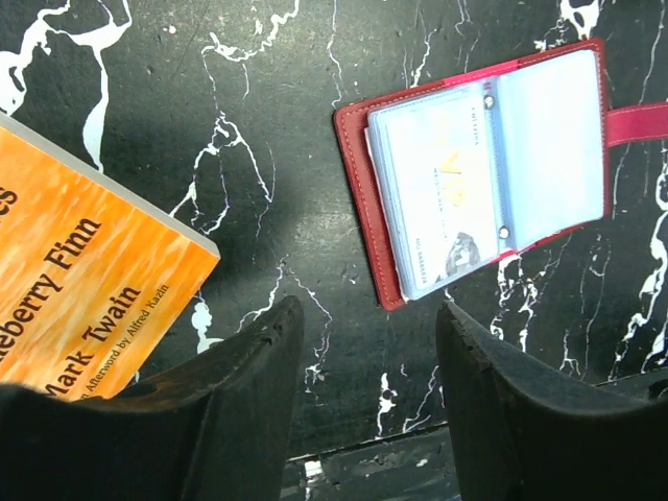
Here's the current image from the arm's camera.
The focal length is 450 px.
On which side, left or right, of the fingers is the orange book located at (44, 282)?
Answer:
left
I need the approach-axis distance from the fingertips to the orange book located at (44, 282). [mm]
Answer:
approximately 10 millimetres
